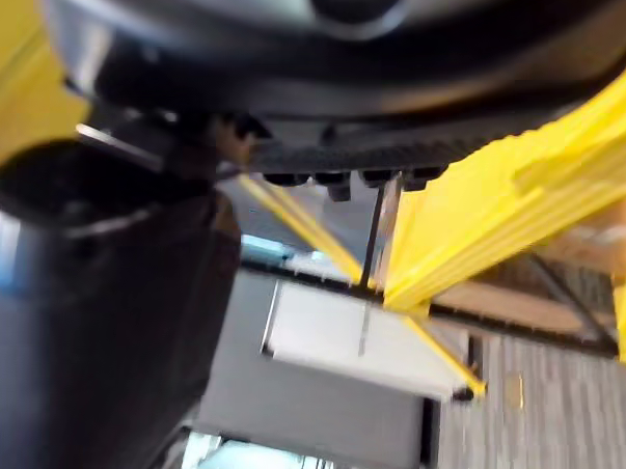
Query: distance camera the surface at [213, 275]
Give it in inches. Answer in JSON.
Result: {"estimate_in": 2.6}
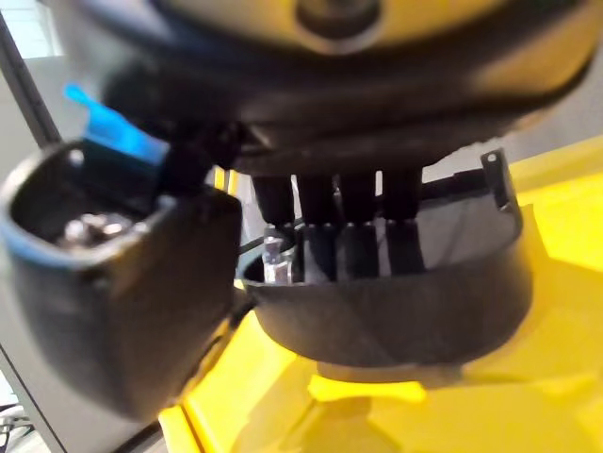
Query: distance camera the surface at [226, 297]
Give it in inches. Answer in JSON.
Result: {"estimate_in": 2.8}
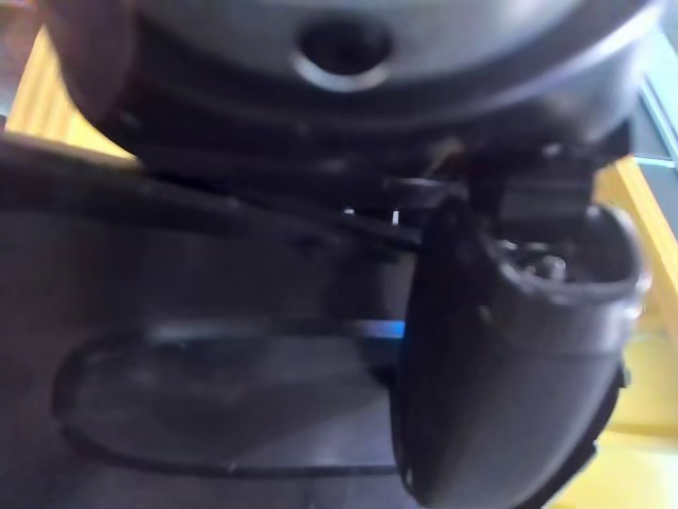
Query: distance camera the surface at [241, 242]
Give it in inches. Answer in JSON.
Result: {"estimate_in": 3.2}
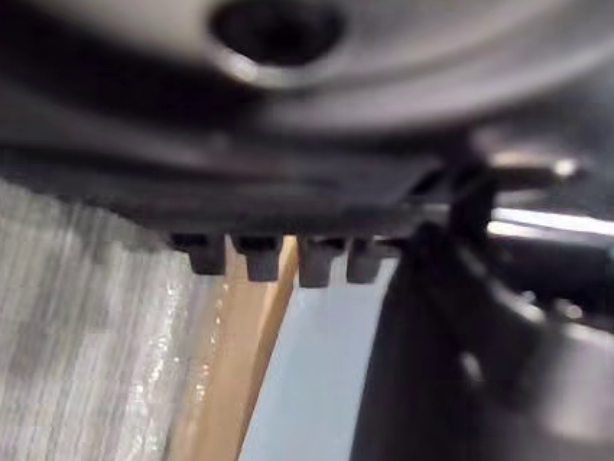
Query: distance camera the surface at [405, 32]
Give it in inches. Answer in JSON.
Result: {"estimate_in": 1.9}
